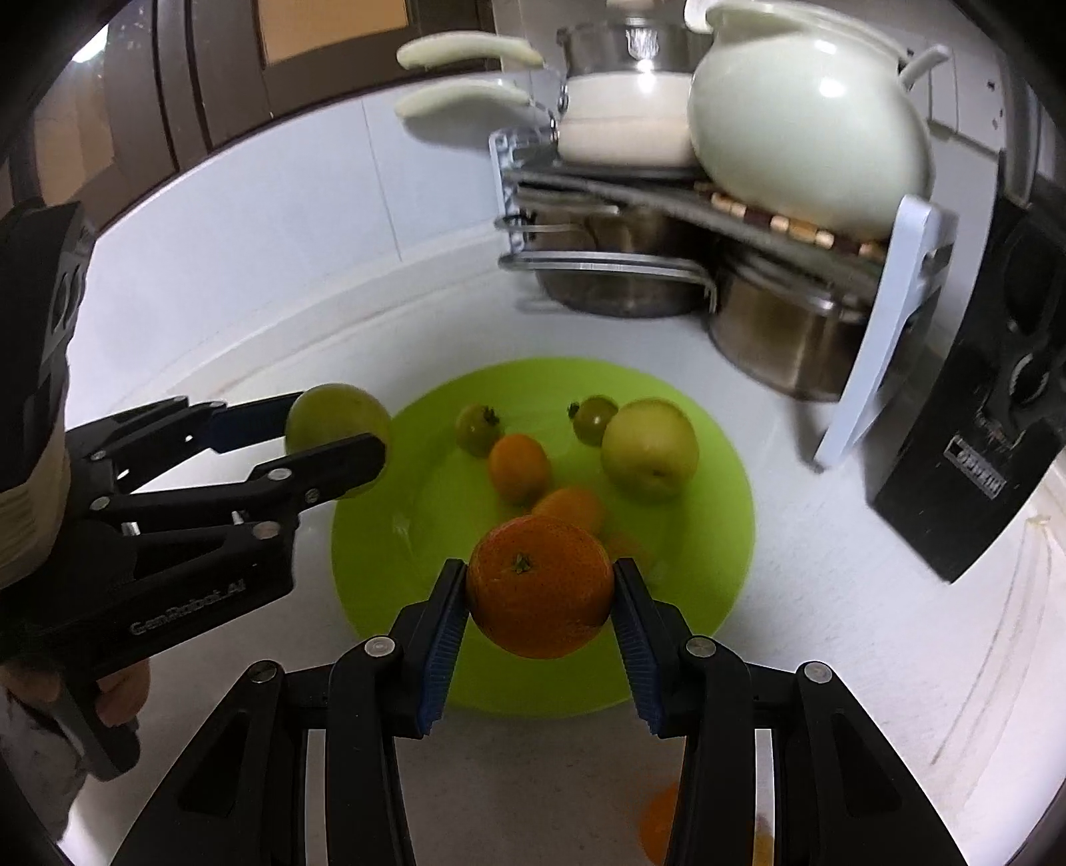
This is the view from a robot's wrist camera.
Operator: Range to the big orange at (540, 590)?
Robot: That's 9.5 centimetres.
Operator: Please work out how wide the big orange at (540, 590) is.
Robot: 3.8 centimetres wide.
